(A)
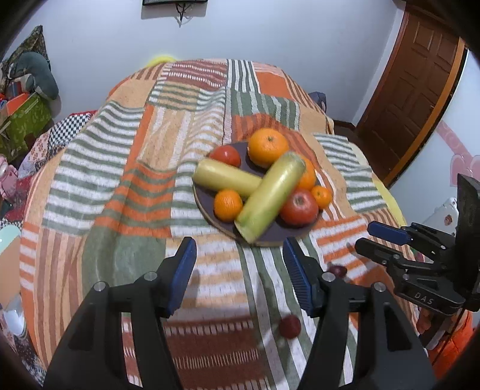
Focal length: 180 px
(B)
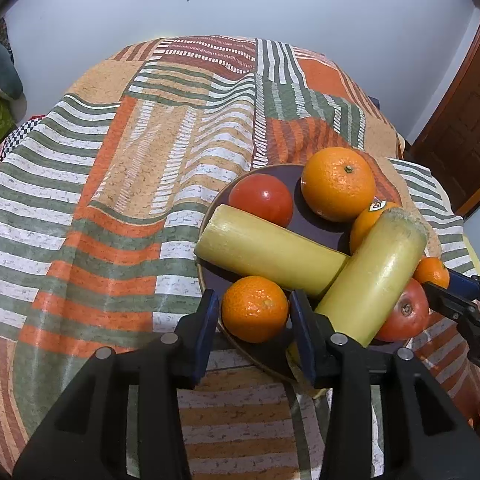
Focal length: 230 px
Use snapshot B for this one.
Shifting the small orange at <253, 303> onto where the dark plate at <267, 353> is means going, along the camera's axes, 1 centimeter right, 4 centimeters down and 2 centimeters forward.
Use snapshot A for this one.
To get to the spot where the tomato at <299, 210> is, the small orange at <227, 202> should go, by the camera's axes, 8 centimeters right, 1 centimeter down and 0 centimeters forward.
